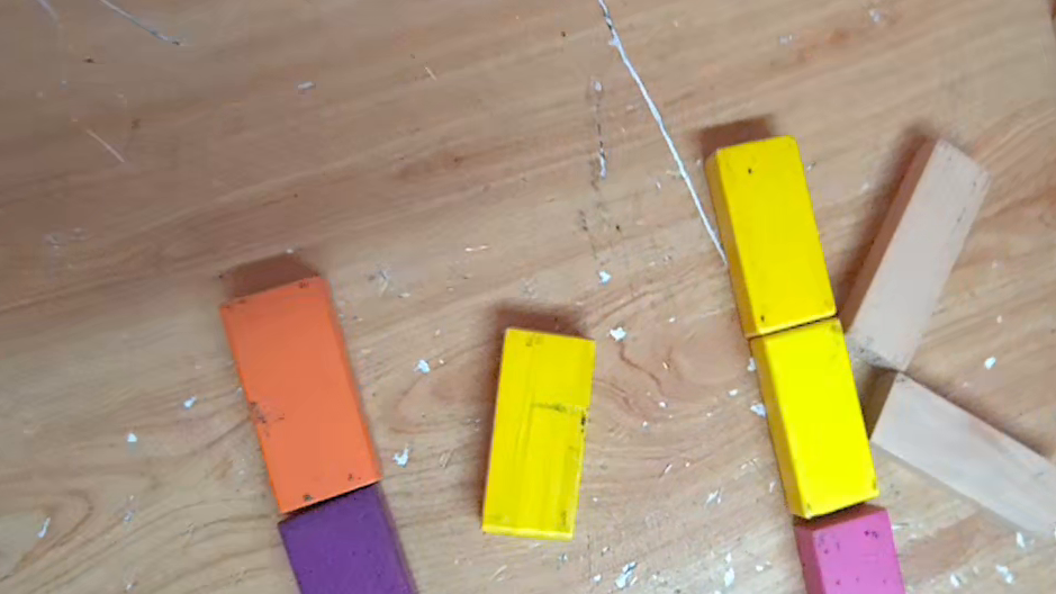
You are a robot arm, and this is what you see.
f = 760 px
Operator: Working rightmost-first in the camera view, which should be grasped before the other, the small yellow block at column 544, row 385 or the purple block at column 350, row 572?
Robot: The small yellow block
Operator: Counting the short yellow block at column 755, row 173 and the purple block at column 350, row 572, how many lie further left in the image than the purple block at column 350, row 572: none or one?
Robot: None
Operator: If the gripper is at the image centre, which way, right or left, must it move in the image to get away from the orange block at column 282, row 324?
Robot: Right
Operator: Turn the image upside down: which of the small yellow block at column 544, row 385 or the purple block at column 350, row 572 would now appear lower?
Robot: The small yellow block
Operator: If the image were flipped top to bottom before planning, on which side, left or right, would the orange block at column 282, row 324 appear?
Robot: Left
